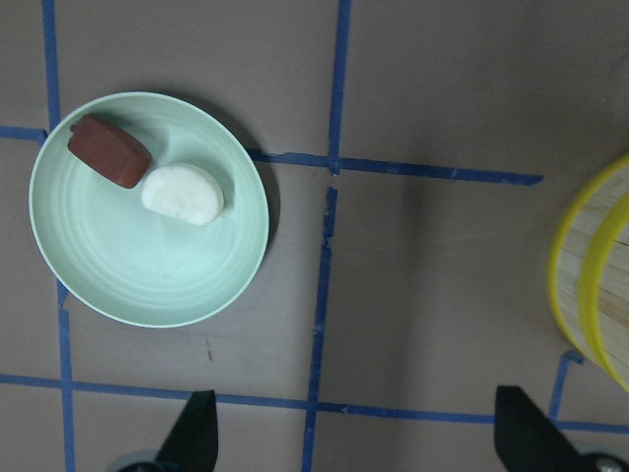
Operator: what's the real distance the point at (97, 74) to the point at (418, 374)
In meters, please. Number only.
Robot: 0.396
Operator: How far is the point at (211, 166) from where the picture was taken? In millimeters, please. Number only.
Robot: 393
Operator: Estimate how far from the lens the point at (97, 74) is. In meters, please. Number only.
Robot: 0.379
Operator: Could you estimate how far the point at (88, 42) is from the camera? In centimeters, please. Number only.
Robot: 37.3
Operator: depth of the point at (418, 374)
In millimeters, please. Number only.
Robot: 445
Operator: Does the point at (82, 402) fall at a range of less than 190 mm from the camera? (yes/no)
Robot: no
